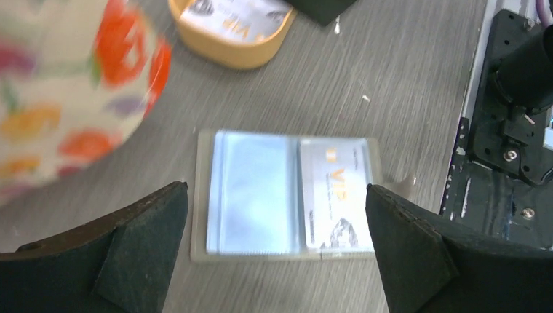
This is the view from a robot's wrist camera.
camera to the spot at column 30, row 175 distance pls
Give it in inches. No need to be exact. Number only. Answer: 7
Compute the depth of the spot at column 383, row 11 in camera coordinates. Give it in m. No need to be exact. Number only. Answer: 0.34
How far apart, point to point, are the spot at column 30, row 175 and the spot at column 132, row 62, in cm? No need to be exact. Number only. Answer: 8
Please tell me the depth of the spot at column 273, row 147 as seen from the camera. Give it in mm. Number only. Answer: 262
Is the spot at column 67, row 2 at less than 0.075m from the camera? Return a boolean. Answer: False
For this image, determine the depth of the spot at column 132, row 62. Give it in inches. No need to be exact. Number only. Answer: 6
